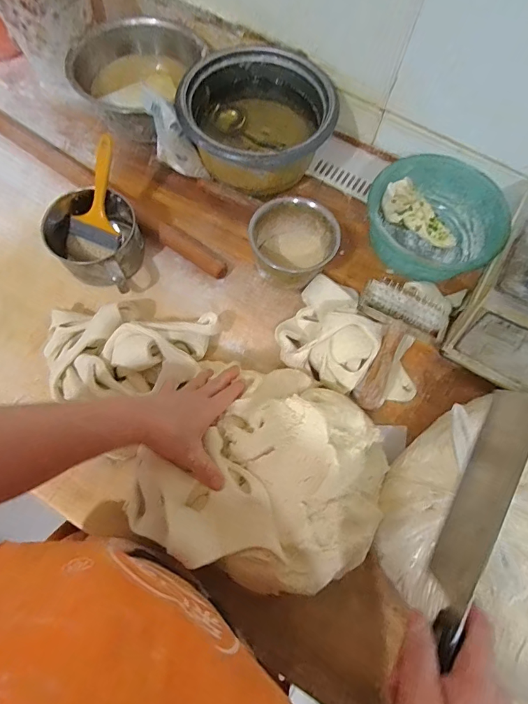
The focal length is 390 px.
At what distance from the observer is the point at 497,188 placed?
617mm

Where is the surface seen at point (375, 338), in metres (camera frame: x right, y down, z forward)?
(0.155, -0.019, 0.539)

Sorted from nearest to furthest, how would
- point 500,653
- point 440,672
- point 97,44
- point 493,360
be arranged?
point 440,672
point 500,653
point 493,360
point 97,44

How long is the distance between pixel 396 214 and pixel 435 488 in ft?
1.443

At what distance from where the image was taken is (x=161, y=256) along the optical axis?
0.643m

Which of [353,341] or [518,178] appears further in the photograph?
[518,178]

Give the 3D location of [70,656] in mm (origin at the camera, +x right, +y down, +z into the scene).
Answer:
(-101, 158, 202)

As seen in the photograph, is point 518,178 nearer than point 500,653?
No

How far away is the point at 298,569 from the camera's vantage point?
0.413 meters

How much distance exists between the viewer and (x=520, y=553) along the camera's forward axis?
1.460 feet

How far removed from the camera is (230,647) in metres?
0.295

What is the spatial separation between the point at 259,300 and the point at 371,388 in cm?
23.3

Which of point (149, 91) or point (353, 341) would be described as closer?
point (353, 341)

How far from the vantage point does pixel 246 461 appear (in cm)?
44.0

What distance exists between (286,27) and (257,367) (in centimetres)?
61.7

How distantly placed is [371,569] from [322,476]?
0.190 metres

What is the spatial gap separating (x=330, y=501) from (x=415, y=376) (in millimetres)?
262

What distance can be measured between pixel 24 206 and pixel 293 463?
641 millimetres

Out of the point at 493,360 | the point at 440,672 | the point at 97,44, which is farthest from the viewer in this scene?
the point at 97,44

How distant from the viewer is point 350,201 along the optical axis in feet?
2.308

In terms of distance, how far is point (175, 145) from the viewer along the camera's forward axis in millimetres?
621

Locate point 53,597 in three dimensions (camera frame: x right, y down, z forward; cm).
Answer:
(-12.5, 14.5, 23.0)

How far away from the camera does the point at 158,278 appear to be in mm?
641
